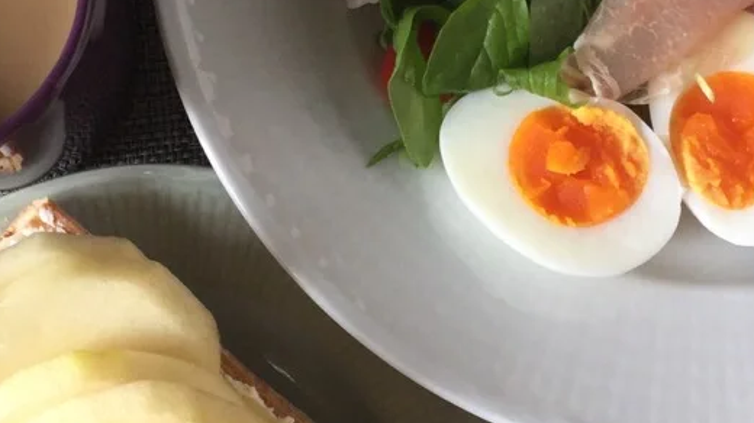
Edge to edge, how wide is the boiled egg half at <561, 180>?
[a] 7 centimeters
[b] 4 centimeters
[b] 4 centimeters

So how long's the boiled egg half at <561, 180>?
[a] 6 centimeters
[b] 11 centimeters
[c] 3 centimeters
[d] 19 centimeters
[a] 6 centimeters

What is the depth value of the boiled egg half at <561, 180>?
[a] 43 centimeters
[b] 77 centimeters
[a] 43 centimeters

